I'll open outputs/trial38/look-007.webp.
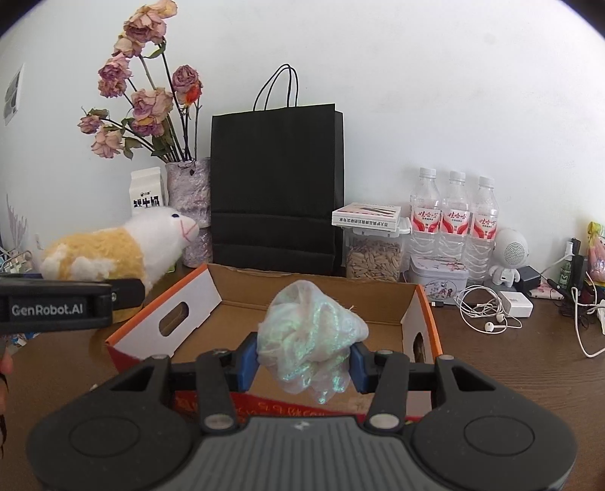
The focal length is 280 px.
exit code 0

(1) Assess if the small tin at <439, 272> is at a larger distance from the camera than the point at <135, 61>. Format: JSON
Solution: {"answer": false}
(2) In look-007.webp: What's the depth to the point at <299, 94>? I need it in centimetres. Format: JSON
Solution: {"answer_cm": 50.6}
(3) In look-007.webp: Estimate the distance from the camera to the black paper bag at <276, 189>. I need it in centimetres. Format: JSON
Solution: {"answer_cm": 49.1}
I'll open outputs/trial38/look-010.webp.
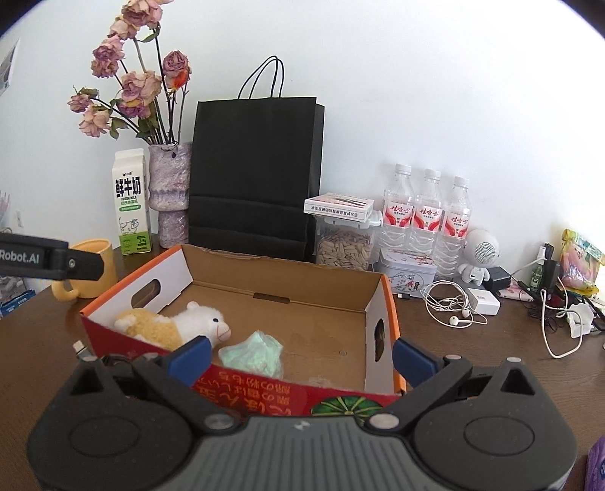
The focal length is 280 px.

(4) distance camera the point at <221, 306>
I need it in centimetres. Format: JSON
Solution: {"answer_cm": 41.3}
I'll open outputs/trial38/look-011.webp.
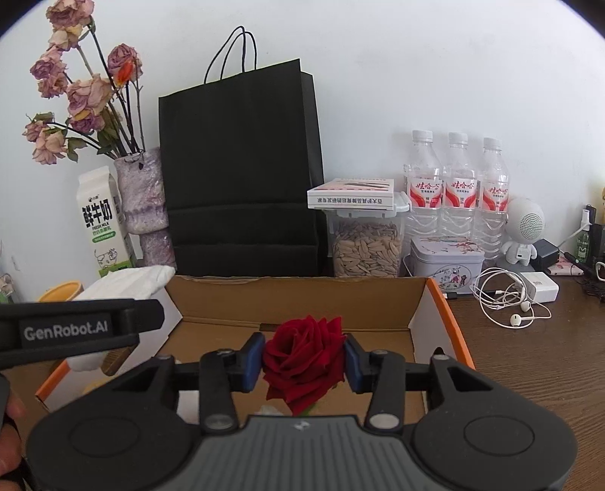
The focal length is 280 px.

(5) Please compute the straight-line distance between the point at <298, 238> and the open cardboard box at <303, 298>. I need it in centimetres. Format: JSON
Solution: {"answer_cm": 12.3}
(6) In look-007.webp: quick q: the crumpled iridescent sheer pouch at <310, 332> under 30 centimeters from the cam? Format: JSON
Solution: {"answer": true}
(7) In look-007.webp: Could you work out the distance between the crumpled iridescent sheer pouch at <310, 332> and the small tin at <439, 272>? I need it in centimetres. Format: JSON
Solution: {"answer_cm": 39.4}
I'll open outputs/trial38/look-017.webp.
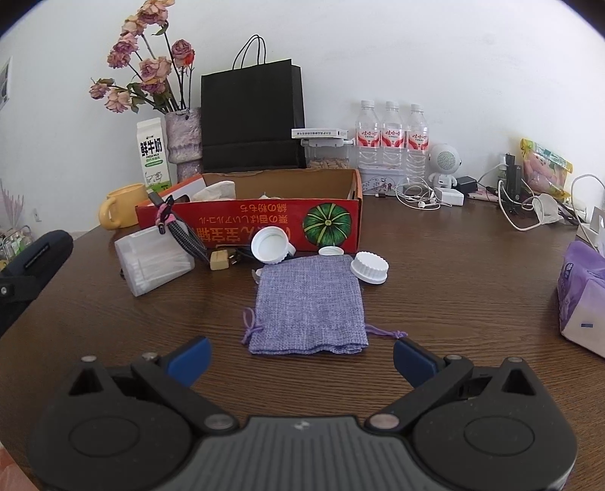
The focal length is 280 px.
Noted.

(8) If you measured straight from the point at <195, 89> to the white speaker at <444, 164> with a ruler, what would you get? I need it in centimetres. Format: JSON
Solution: {"answer_cm": 73.4}
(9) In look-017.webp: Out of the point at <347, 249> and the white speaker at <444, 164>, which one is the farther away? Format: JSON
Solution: {"answer": "white speaker at <444, 164>"}
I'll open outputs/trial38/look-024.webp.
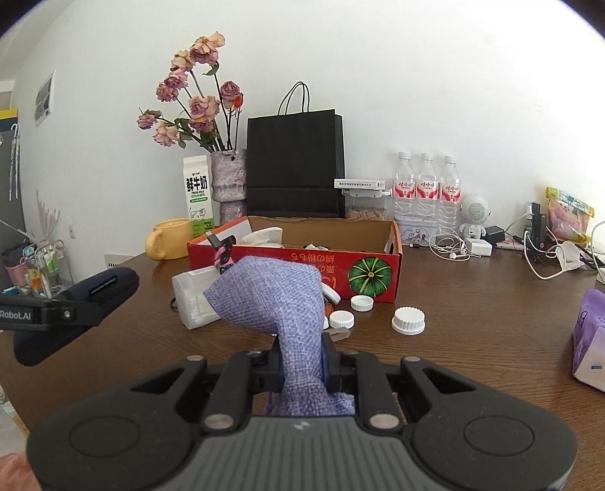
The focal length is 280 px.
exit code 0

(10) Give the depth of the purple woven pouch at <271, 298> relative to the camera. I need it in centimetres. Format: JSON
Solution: {"answer_cm": 14.0}
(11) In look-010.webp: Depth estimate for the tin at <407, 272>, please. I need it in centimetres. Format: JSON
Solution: {"answer_cm": 47.7}
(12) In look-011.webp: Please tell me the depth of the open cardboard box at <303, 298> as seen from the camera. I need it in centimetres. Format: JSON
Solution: {"answer_cm": 30.9}
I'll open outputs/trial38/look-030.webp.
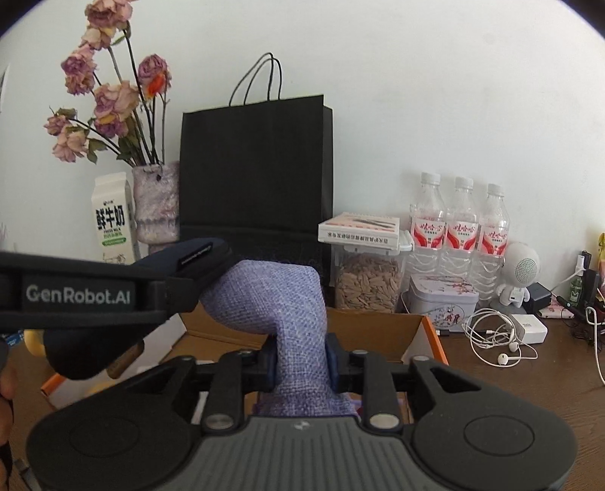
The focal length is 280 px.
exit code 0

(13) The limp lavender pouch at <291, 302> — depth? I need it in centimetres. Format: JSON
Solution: {"answer_cm": 13.5}
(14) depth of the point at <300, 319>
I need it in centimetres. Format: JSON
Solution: {"answer_cm": 12.7}
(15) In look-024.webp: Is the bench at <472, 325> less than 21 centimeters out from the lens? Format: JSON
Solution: {"answer": false}
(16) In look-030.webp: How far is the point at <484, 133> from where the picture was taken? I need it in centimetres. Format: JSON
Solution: {"answer_cm": 38.1}
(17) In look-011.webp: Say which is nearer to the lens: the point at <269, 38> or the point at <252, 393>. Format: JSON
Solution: {"answer": "point at <252, 393>"}
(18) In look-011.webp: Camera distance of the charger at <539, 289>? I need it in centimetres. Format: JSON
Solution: {"answer_cm": 30.3}
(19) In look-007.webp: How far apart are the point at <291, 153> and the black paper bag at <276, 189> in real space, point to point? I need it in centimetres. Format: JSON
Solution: {"answer_cm": 7.2}
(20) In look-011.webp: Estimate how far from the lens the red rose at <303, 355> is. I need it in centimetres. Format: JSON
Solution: {"answer_cm": 11.8}
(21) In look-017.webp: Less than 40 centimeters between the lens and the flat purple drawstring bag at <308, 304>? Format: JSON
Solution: {"answer": true}
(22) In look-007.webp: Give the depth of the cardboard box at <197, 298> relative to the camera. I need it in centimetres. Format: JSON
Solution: {"answer_cm": 40.1}
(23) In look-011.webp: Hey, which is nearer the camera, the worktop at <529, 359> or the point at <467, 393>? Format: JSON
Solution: {"answer": "point at <467, 393>"}
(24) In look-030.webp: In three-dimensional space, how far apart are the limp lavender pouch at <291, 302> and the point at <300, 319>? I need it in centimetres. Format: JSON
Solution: {"answer_cm": 1.1}
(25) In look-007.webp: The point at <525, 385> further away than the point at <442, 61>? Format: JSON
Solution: {"answer": false}
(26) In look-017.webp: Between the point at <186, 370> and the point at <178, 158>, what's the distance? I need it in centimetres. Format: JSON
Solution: {"answer_cm": 72.6}
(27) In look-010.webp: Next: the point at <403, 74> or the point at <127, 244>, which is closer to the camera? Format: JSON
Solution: {"answer": "point at <403, 74>"}
